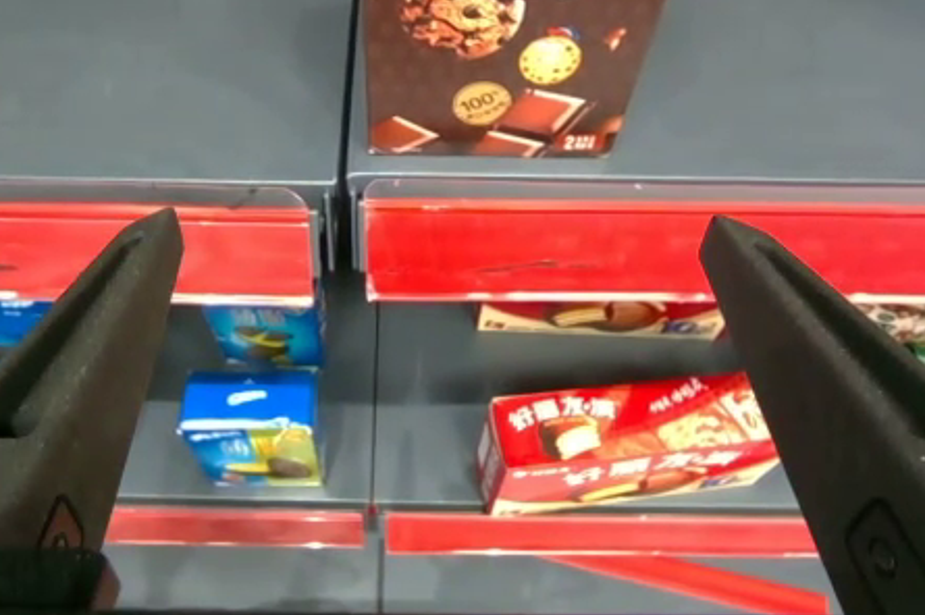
The blue carton at x=250, y=410 appears at a camera distance of 491 millimeters.
The true width of the blue carton at x=250, y=410 is 96 millimeters.
